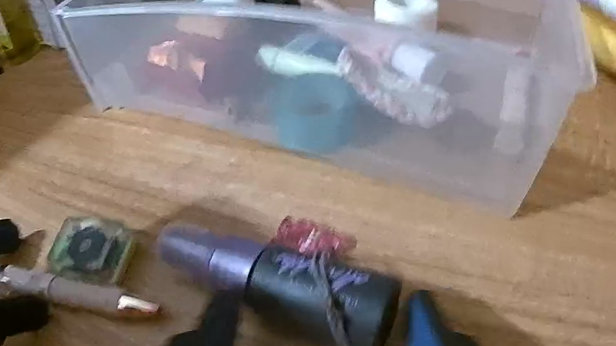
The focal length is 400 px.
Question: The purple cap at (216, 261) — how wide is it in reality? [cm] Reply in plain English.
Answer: It measures about 1.8 centimeters.

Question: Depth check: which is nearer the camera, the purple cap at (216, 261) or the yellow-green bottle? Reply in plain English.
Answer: The purple cap is in front.

